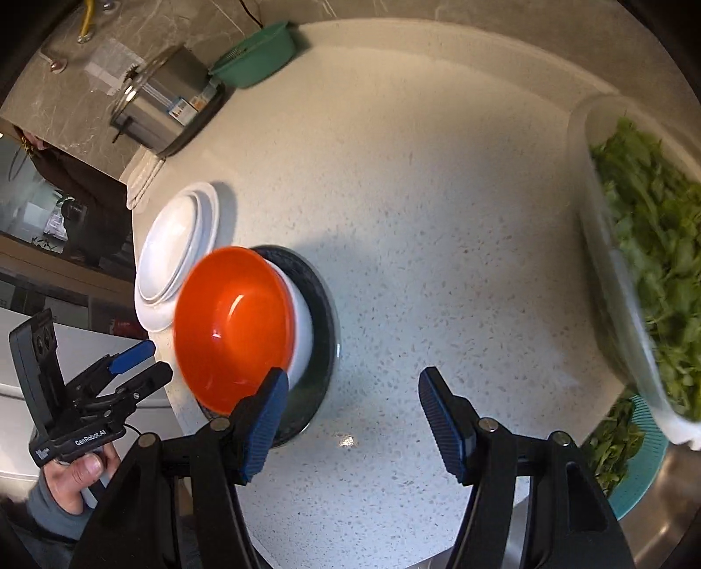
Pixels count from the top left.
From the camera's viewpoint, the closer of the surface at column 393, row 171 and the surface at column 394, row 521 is the surface at column 394, row 521.
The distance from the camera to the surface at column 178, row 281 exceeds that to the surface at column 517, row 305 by 0.116 m.
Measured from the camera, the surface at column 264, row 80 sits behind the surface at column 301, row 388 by 0.230 m.
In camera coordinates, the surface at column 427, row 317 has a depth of 0.196 m.
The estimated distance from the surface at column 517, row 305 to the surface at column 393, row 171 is 0.163 m.
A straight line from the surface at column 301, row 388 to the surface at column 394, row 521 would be 0.141 m long.
